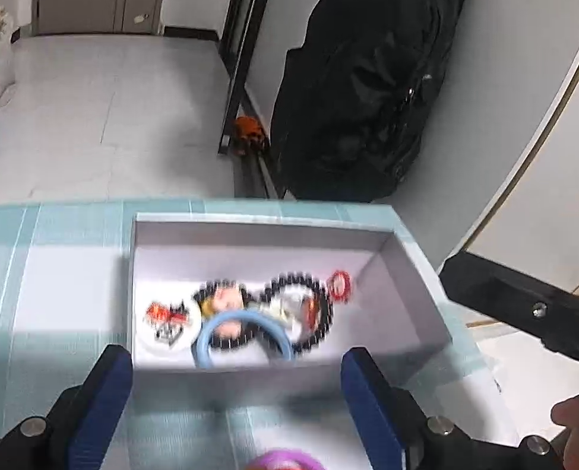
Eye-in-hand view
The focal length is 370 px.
Which is farther away in this picture, the point at (145, 71) or the box @ (271, 232)? The point at (145, 71).
Report the depth value at the checked cloth @ (10, 310). About 185 millimeters.
If I drew a straight line from the box @ (271, 232) to the checked cloth @ (10, 310), how long would it be? About 184 millimeters.
distance camera the point at (397, 20) About 382 millimeters.
